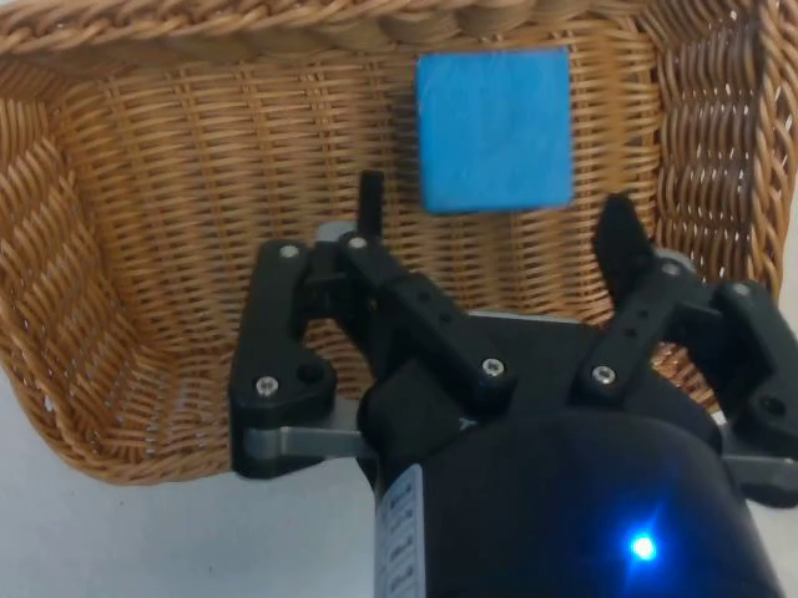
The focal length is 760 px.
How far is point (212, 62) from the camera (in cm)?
28.4
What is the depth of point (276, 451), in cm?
14.7
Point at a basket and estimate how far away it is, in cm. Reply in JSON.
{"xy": [178, 133], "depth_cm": 29.9}
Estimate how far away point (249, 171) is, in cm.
30.8
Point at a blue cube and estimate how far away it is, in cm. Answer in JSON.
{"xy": [494, 111], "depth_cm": 24.8}
